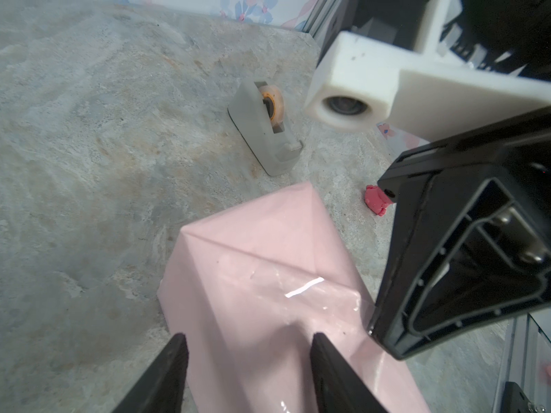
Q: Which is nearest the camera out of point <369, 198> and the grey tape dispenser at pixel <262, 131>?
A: The grey tape dispenser at pixel <262, 131>.
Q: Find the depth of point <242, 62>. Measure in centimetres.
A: Approximately 39.3 cm.
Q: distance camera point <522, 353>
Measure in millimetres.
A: Approximately 444 mm.
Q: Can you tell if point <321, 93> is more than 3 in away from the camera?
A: Yes.
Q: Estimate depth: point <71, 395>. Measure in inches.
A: Approximately 5.3 in.
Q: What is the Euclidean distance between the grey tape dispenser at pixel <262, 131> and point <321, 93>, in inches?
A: Approximately 8.2 in.
